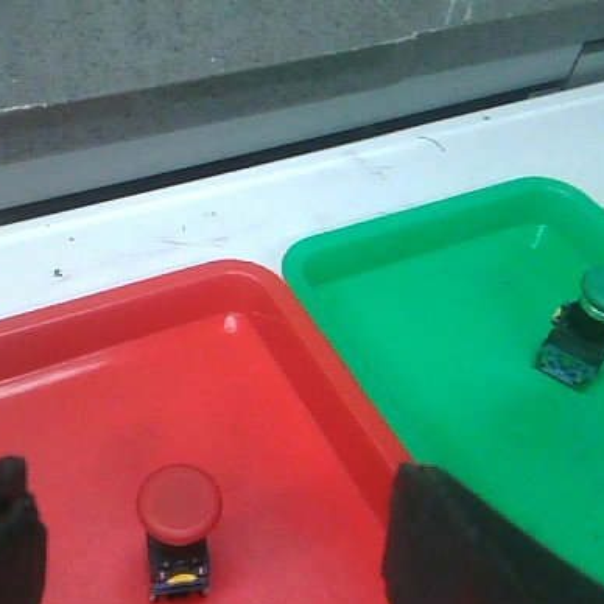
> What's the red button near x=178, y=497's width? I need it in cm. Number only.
3.6
